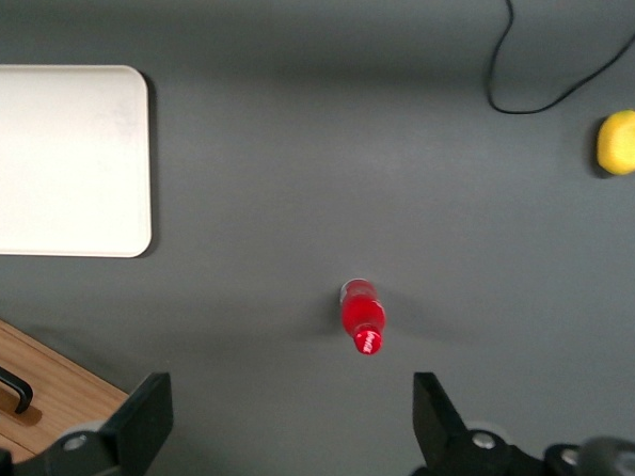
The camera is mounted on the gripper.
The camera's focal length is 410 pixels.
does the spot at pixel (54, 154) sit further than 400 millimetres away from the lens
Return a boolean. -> True
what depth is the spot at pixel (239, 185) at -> 586 millimetres
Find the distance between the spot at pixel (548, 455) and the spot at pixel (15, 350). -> 692 millimetres
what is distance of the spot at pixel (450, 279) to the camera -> 594 millimetres
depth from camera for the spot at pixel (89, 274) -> 606 millimetres
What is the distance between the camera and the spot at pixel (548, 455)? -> 94 millimetres
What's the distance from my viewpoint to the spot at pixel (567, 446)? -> 96 millimetres
